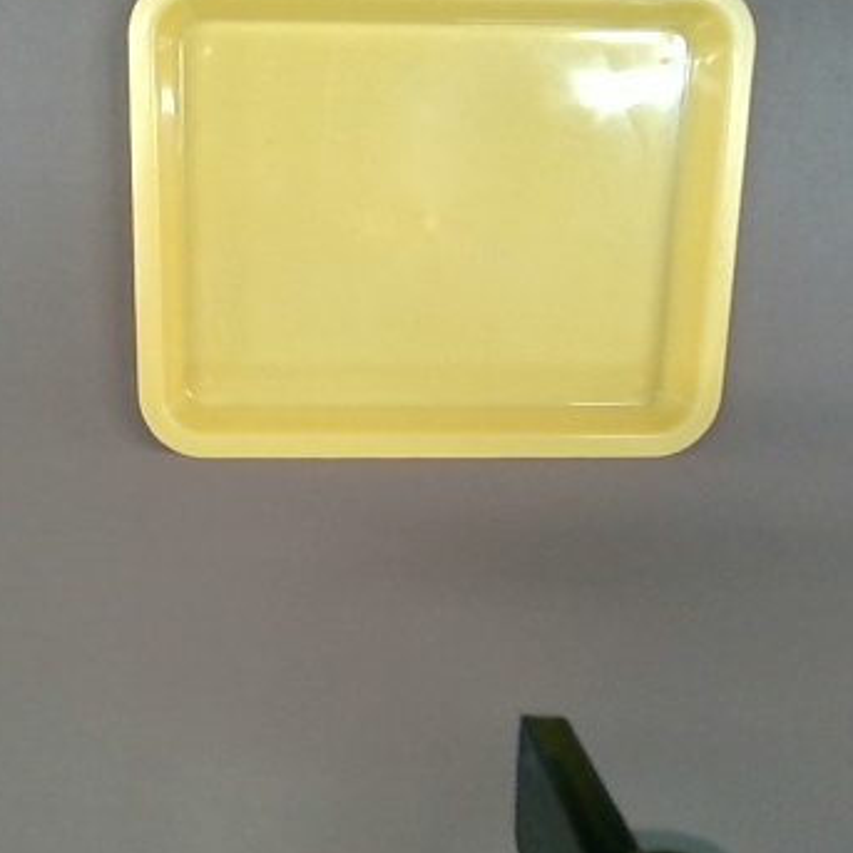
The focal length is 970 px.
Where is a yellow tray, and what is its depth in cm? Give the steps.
Pixel: (436, 195)
Edges: (135, 211), (737, 211)
Apparent size = 737 - 135 = 602 px
Real size ≈ 33.1 cm
Distance from the camera = focal length * real size / apparent size = 970 * 33.1 / 602 = 53.3 cm
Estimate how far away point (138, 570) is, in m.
0.591
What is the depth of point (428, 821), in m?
0.633
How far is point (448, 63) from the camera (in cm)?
53.4
